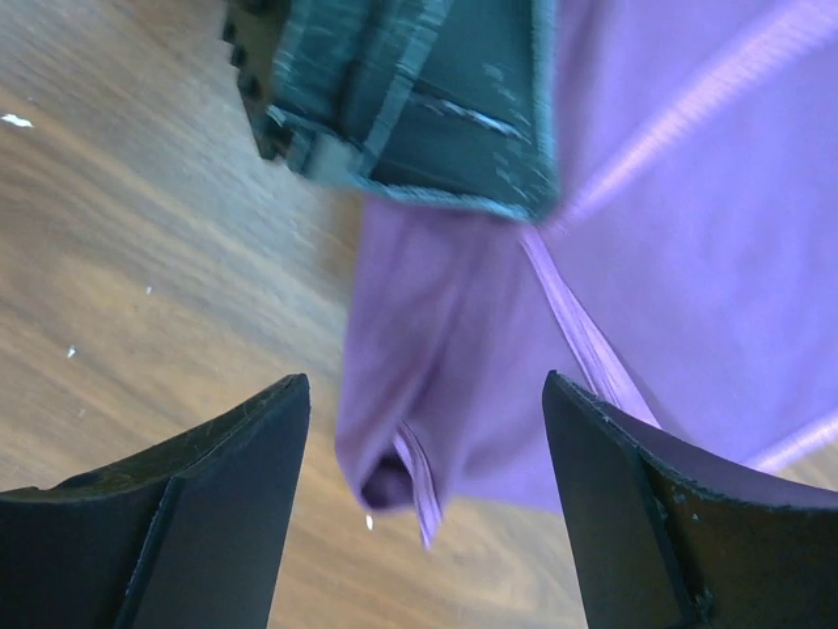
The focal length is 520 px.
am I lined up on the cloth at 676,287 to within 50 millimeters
No.
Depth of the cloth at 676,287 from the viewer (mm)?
199 millimeters.
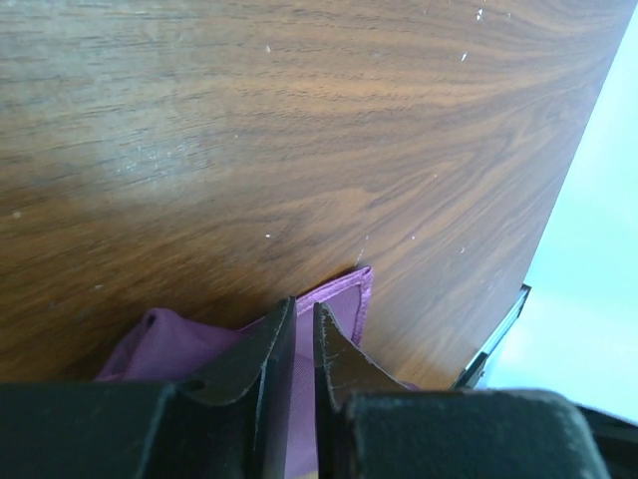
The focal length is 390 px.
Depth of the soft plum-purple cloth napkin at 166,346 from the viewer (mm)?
102 millimeters.
